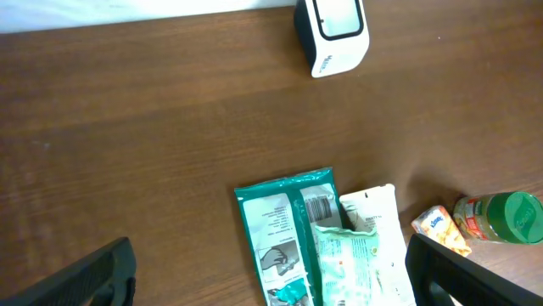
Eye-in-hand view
fingertips to the green-and-white plastic packet at pixel (x=289, y=204): 0.273m
gripper tip distance to the barcode at pixel (x=317, y=204): 0.290m
